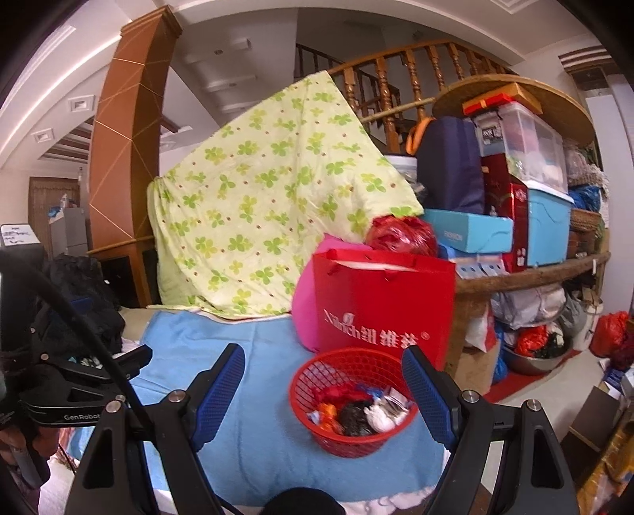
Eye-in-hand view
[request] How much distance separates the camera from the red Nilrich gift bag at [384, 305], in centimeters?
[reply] Approximately 46.4 centimeters.
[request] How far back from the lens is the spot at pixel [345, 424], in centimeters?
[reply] About 37.4 centimeters from the camera.
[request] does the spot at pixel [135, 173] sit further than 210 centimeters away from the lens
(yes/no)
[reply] No.
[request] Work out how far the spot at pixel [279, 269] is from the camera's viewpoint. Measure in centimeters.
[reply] 126.6 centimeters from the camera.
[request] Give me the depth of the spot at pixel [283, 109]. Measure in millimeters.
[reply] Its depth is about 1167 millimeters.
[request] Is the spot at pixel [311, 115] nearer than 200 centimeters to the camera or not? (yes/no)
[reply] Yes.
